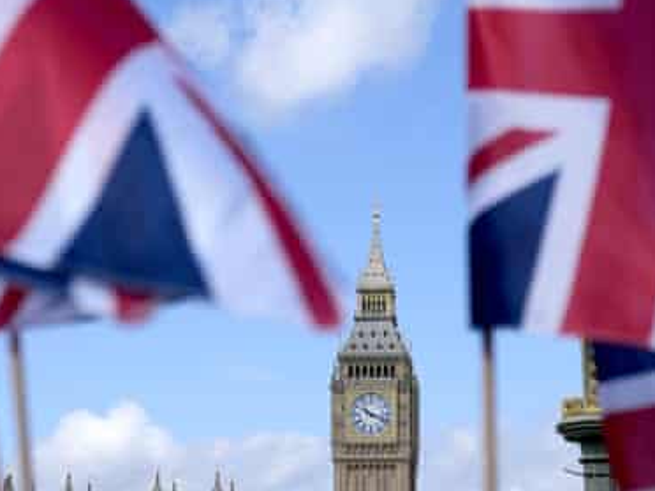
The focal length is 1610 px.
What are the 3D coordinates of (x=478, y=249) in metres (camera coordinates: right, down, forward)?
(0.45, 0.01, 4.79)

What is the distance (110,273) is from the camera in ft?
13.3

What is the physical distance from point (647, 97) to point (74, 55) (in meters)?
1.72

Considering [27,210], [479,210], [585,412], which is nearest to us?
[27,210]

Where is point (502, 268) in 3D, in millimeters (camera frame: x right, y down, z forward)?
(511, 67, 4722)

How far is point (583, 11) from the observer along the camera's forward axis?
5035 millimetres

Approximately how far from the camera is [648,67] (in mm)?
4884

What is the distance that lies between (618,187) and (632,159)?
0.34 feet

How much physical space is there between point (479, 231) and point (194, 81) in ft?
3.13

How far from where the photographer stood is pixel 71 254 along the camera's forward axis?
4034 mm

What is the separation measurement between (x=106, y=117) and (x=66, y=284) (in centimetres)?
49

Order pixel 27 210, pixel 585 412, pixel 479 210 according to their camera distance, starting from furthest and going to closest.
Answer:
1. pixel 585 412
2. pixel 479 210
3. pixel 27 210

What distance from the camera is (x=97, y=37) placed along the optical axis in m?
4.51

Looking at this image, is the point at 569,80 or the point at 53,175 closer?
the point at 53,175

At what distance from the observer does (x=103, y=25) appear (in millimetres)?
4555

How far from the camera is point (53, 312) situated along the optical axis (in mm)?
4808

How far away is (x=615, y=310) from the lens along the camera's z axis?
15.2 ft

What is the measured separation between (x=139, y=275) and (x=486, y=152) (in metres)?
1.33

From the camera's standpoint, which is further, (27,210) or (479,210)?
(479,210)

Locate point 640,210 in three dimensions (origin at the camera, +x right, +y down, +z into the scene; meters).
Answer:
(0.92, -0.10, 4.77)

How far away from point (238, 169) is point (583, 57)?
4.14 ft

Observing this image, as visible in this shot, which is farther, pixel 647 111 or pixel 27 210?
pixel 647 111

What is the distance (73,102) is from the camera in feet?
14.2
